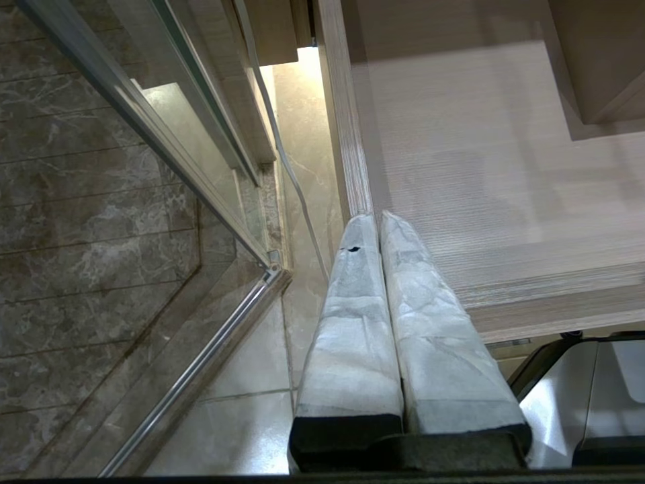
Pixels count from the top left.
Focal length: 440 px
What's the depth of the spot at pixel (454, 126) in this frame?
41.3 cm
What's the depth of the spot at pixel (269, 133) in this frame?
56.5 cm
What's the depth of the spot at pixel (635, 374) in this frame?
35.9 cm
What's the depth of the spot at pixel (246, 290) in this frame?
56.8 cm
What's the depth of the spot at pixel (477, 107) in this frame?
41.7 cm
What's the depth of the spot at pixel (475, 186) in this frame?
39.6 cm
